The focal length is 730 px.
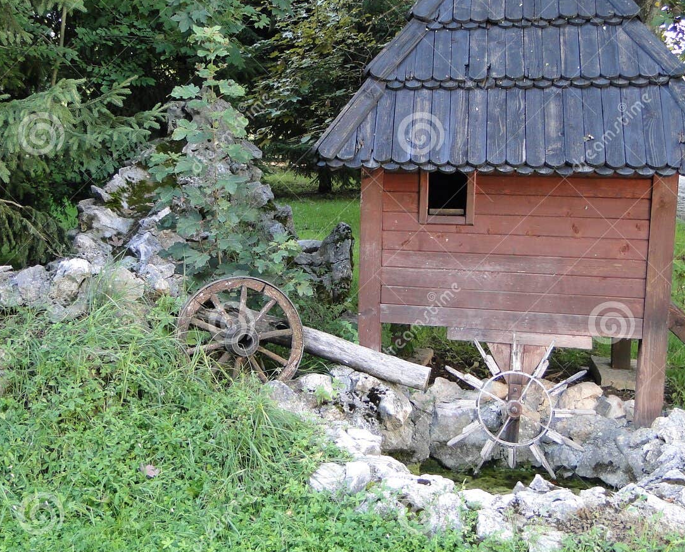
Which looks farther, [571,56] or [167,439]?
[571,56]

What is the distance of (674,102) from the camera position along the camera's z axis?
535cm

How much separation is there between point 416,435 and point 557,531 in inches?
80.1

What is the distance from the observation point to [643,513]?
4.27m

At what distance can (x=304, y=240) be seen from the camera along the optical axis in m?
8.66

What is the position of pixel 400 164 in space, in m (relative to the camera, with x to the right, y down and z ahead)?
(0.43, -0.83, 5.36)

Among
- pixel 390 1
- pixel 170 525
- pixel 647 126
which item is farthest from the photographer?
pixel 390 1

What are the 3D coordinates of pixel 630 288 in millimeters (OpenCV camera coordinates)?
(2236, 97, 5694)

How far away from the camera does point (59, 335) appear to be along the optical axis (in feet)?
16.8

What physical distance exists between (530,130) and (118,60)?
5261mm

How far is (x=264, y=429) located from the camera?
4754 mm

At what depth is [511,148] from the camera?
5281mm

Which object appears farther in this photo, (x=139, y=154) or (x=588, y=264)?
(x=139, y=154)

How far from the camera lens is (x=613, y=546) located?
401 centimetres

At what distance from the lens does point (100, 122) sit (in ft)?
21.3

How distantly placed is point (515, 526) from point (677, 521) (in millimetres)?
903

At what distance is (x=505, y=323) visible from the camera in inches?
231

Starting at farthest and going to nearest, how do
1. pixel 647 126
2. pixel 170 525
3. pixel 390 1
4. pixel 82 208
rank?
1. pixel 390 1
2. pixel 82 208
3. pixel 647 126
4. pixel 170 525

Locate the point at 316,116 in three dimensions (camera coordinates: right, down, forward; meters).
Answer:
(-0.46, -2.85, 12.86)

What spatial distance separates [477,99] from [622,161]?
46.0 inches

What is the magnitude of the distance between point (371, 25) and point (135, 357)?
5.89 metres

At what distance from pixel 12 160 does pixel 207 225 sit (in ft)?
5.56

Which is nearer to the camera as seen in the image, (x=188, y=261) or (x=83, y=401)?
(x=83, y=401)
